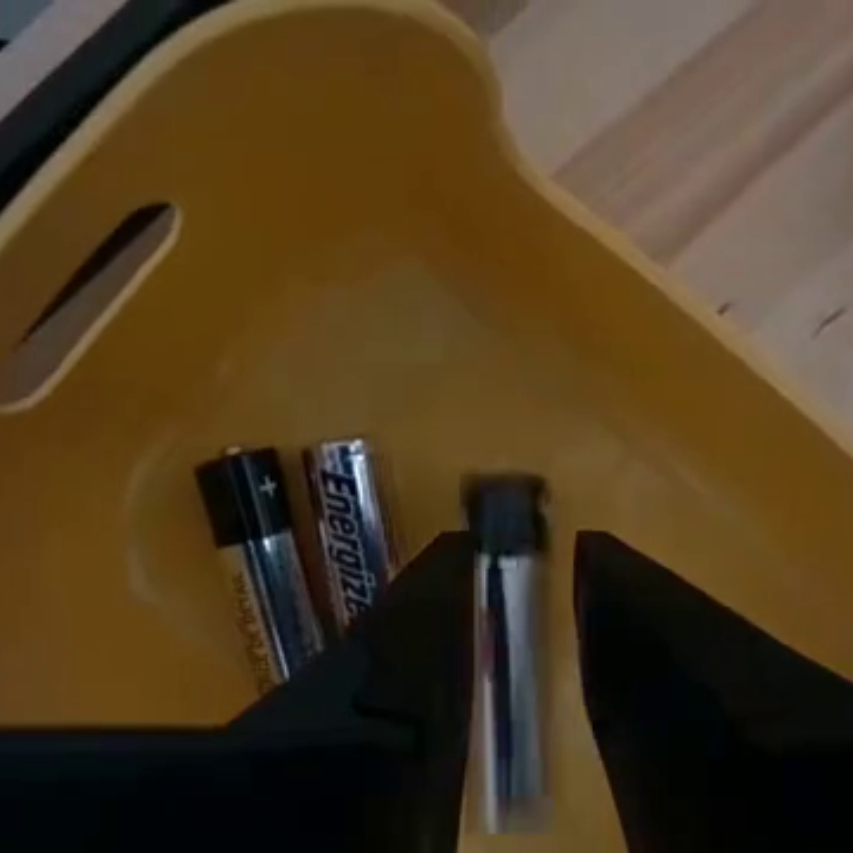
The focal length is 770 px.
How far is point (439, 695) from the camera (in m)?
0.07
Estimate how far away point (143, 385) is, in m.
0.12
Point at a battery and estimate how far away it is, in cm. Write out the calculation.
Position in the image: (242, 489)
Endpoints: (229, 575), (297, 555)
Size in pixels = sqrt((297 - 229)^2 + (575 - 555)^2) = 71 px
True size ≈ 1.2 cm
Depth = focal length * true size / size in pixels = 770 * 1.2 / 71 = 13.0 cm
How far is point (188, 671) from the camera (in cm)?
12.8
